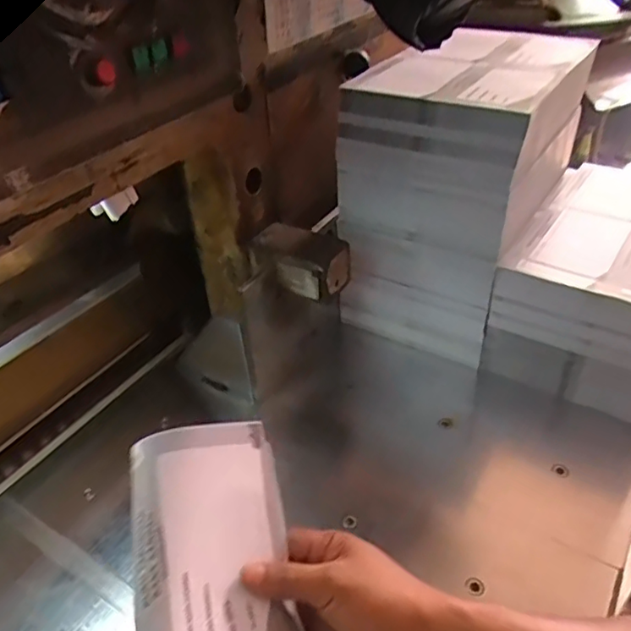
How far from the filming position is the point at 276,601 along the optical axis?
1.178ft

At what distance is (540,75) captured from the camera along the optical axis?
67.7cm

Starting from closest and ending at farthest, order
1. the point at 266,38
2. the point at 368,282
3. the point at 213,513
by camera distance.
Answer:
the point at 213,513 < the point at 266,38 < the point at 368,282

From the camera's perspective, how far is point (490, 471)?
859 millimetres

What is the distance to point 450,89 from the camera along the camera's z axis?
1.974 ft

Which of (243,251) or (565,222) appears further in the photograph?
(565,222)

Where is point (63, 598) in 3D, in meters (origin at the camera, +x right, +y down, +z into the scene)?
(-0.241, 0.270, 0.547)

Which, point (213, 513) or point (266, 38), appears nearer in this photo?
point (213, 513)

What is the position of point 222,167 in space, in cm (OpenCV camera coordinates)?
(-10.0, -16.0, 61.6)

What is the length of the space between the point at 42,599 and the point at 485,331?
22.08 inches

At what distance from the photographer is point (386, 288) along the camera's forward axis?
772 mm

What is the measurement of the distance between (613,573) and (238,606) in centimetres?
38.7

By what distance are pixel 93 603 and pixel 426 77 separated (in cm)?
69.3

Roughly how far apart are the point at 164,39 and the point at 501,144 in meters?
0.34

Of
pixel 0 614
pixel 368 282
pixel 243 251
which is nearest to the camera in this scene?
pixel 0 614

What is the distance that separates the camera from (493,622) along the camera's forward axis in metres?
0.34

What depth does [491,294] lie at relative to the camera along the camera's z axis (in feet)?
2.26

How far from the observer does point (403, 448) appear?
0.91 metres

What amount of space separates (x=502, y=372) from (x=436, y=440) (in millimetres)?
192

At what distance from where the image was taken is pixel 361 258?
77.1cm

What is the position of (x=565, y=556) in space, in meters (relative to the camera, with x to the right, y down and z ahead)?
(0.246, 0.238, 0.563)

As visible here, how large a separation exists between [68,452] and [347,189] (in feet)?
1.52

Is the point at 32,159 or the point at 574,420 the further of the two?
the point at 574,420
